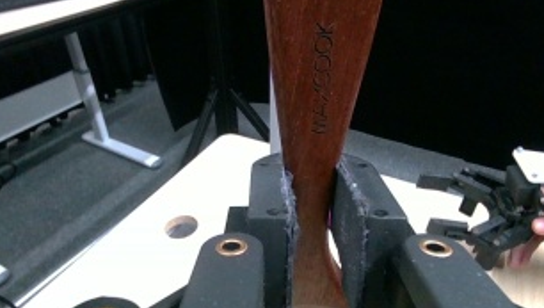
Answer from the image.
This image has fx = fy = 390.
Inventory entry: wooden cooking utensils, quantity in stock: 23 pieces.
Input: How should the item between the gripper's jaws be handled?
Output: It should be held firmly by its handle so that it does not slip or twist.
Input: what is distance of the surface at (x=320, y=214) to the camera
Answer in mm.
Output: around 99 mm
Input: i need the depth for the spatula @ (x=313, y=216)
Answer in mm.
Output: around 99 mm
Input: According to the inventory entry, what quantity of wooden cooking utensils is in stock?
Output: 23 pieces.
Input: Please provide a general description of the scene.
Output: A black gripper holds a reddish-brown wooden utensil, engraved with lettering, above a pale tabletop with a round hole. Another black gripper-like device is visible at the right edge. The background contains a grey floor, dark curtains and the leg of another table.
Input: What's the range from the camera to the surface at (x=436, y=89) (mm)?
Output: around 1432 mm
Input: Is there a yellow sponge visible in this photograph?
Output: No, there is not.
